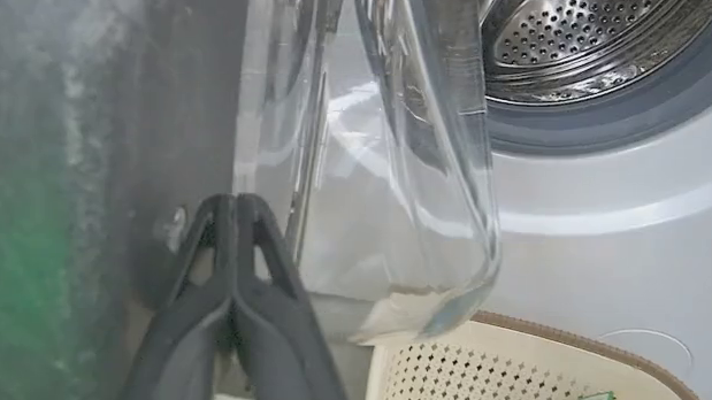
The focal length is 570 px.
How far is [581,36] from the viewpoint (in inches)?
21.80

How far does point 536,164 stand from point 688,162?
0.126 m

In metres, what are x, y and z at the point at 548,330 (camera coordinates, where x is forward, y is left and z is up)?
(0.616, -0.188, -0.131)

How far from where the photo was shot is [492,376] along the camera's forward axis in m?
0.654

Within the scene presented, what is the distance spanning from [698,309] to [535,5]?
0.347 metres

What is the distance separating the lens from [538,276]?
0.636 metres

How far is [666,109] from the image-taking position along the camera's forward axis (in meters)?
0.539

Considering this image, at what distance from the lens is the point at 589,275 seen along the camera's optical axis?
0.624 m

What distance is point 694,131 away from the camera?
545 mm

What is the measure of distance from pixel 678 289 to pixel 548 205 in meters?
0.151

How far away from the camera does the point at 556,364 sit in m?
0.630

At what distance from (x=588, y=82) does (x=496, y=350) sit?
0.937ft

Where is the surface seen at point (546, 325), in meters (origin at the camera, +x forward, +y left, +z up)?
(0.618, -0.188, -0.127)

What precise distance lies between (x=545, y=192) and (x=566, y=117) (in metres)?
0.076

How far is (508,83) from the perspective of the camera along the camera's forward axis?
582 mm

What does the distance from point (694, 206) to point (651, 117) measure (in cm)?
9.4

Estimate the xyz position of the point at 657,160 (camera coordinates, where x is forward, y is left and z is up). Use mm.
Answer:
(565, -269, 37)

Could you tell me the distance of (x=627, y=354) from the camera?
60.7 centimetres
